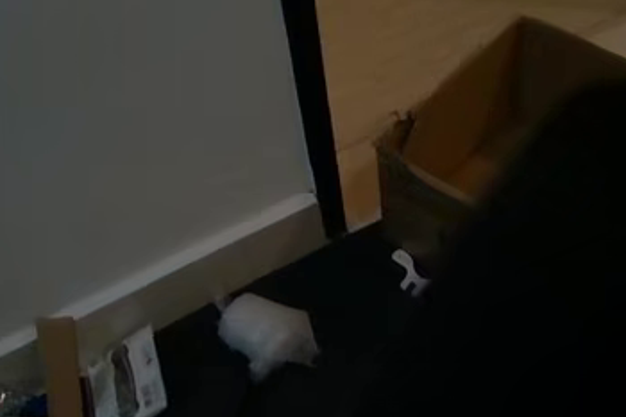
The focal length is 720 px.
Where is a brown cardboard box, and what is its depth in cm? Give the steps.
Position in the image: (444, 154)
Edges: (383, 219), (588, 43)
Span in the image = sqrt((588 - 383)^2 + (219 - 43)^2) = 270 px
Real span ≈ 33.6 cm
Depth = focal length * real span / span in the image = 720 * 33.6 / 270 = 89.6 cm
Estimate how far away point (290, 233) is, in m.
0.880
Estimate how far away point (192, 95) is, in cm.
66.4
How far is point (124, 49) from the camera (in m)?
0.589
